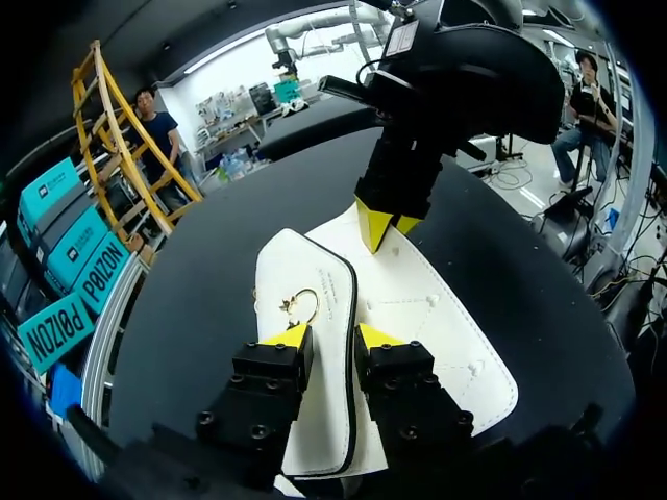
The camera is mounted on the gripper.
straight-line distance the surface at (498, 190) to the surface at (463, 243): 169.4 cm
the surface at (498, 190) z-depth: 134.1 cm
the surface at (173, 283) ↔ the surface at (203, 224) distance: 18.9 cm
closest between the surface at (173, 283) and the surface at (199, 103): The surface at (173, 283)
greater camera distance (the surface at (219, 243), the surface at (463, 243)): The surface at (219, 243)
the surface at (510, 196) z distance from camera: 125.6 cm
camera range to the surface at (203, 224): 47.6 cm
